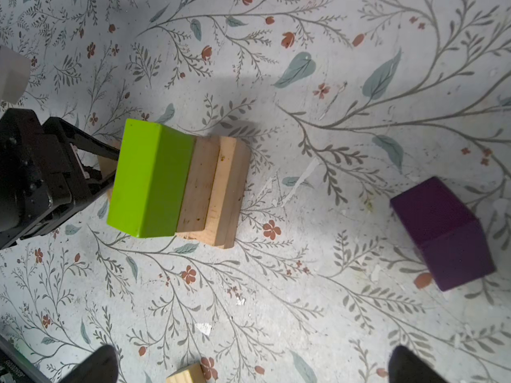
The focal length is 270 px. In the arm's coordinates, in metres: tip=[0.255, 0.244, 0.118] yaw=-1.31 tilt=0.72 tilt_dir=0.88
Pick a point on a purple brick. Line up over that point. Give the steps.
Purple brick: pixel (443, 233)
Where the gripper would land: (322, 296)
Gap right in the image: about 0.069 m
Gap up in the image: about 0.040 m
Image right, in the arm's axes = (cos(yaw), sin(yaw)) = (cos(-1.31), sin(-1.31)) = (0.258, -0.966)
Image up, in the arm's axes = (-sin(yaw), cos(yaw)) = (0.966, 0.258)
Move = gap right * image right + gap up * image up = 0.069 * (0.258, -0.966) + 0.040 * (0.966, 0.258) = (0.056, -0.056) m
Goal = tip + move = (0.255, 0.244) + (0.056, -0.056) = (0.311, 0.188) m
Length of the move = sqrt(0.056^2 + (-0.056)^2) = 0.079 m
Lined up to begin with (within 0.02 m)? 0.079 >= 0.02, so no
